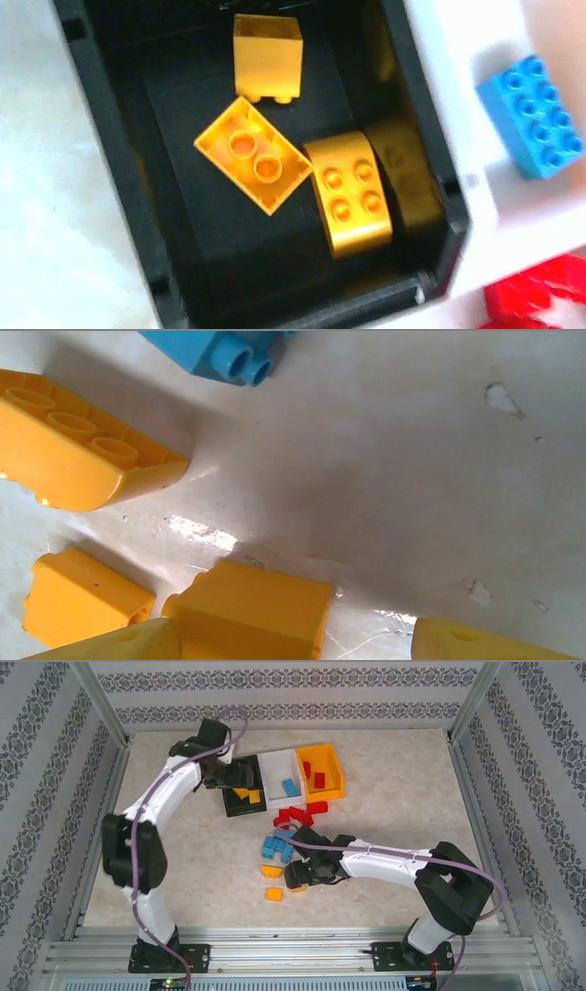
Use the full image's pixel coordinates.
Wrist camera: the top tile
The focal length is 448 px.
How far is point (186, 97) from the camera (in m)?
0.23
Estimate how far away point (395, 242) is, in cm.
24.2
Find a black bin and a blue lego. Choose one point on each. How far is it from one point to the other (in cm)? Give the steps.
Black bin: at (137, 204), depth ≈ 15.0 cm
Blue lego: at (532, 116), depth ≈ 24.1 cm
Offset in the image plane ≈ 17.9 cm
Depth offset = 24.1 − 15.0 = 9.1 cm
Distance = √(offset in the image plane² + depth offset²) = √(17.9² + 9.1²) = 20.1 cm
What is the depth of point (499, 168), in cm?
26.2
